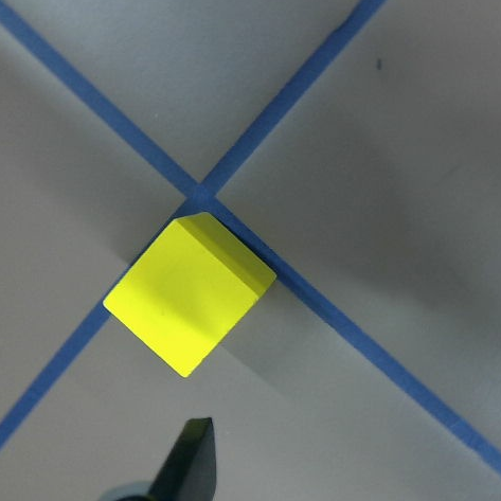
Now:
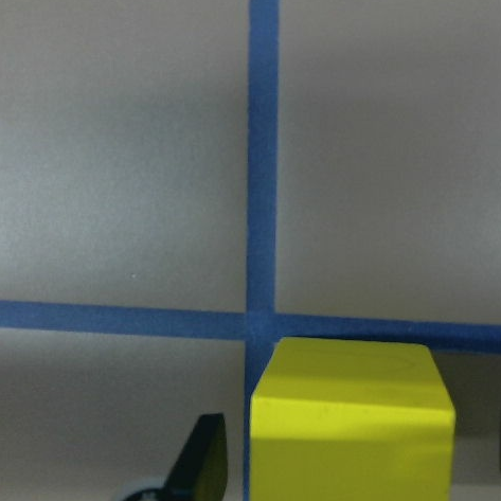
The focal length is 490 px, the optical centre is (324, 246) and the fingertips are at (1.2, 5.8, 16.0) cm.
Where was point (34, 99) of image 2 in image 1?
out of view
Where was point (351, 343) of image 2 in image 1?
[240, 243]
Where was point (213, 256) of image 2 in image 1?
[206, 141]
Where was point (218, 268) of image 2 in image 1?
[204, 149]
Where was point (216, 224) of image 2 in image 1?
[222, 125]
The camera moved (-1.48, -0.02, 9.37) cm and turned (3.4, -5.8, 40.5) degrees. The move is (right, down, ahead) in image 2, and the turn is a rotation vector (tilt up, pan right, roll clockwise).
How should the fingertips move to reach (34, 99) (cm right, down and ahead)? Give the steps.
Same point in image 1: out of view, so can't triangulate
Depth by eye ≈ 16.7 cm
Right of the camera = (x - centre x) · depth / focal length = (34 - 324) · 16.7 / 490 = -9.9 cm
Down from the camera = (y - centre y) · depth / focal length = (99 - 246) · 16.7 / 490 = -5.0 cm
From the fingertips = (right, down, depth) - fingertips = (-9.9, -5.0, 16.7) - (1.2, 5.8, 16.0) = (-11.1, -10.8, 0.7) cm
Would closing now pinch that exact spot? no
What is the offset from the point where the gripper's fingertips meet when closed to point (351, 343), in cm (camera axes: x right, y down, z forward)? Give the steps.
Same point in image 1: (240, 243)
Lens distortion: small
Corrected for the turn = (240, 243) rotated by (-3.4, 5.8, -40.5) degrees = (314, 308)
Parallax in x = 314 - 351 = -37 px
Pixels from centre = 314 - 324 = -10 px
Depth = (focal length · move right - pixels from centre · move ahead) / parallax = (490 · (-1.48) - (-10) · 9.37) / (-37) = (-725.2 - (-93.7)) / (-37) = -631.5 / (-37) = 17.1 cm
Right of the camera = (x - centre x) · depth / focal length = (351 - 324) · 17.1 / 490 = 0.9 cm
Down from the camera = (y - centre y) · depth / focal length = (343 - 246) · 17.1 / 490 = 3.4 cm
From the fingertips = (right, down, depth) - fingertips = (0.9, 3.4, 17.1) - (1.2, 5.8, 16.0) = (-0.3, -2.4, 1.1) cm
Would closing now pinch that exact spot? no
